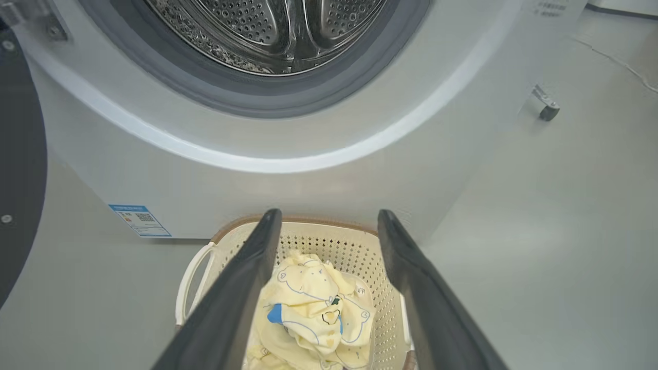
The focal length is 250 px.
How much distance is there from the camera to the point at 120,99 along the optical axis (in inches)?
10.96

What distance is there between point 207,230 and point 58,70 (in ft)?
1.020

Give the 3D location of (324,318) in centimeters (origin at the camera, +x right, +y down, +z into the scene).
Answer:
(-0.2, 17.3, 31.1)

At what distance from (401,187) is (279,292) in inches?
8.90

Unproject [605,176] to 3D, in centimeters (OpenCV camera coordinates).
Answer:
(81.0, -0.7, 69.1)

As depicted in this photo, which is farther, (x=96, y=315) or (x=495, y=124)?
(x=96, y=315)

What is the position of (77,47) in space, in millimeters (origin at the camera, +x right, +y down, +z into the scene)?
(-241, -128, 232)

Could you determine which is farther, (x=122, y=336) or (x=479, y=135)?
(x=122, y=336)

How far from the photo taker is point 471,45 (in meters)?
0.233

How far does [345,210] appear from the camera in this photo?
16.60 inches

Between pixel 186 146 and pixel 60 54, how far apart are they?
0.484 feet

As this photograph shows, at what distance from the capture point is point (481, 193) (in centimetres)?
63.1

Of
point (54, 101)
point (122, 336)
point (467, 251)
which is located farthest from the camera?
point (467, 251)

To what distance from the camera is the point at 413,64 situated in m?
0.252

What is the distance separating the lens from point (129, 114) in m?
0.291

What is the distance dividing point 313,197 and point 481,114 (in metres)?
0.245

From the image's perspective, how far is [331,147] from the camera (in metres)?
0.335

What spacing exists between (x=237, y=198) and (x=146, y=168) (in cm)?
12.7

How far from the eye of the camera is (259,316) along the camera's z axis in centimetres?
37.5

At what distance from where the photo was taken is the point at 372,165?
1.113 feet

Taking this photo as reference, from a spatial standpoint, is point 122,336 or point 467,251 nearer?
point 122,336

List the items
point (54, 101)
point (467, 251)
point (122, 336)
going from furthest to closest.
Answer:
point (467, 251), point (122, 336), point (54, 101)

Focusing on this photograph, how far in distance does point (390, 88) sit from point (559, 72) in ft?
4.504
